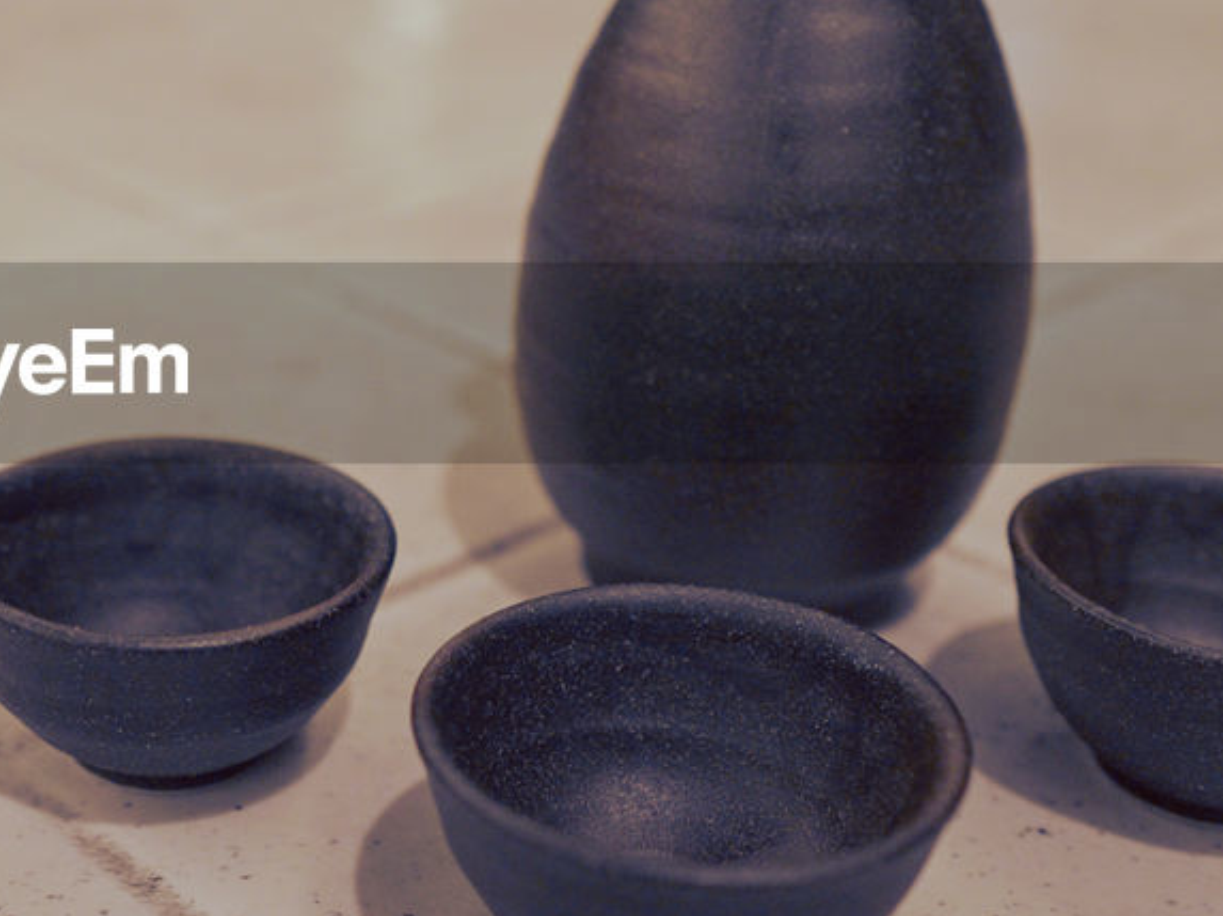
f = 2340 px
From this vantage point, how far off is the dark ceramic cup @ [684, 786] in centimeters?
about 30.3 cm
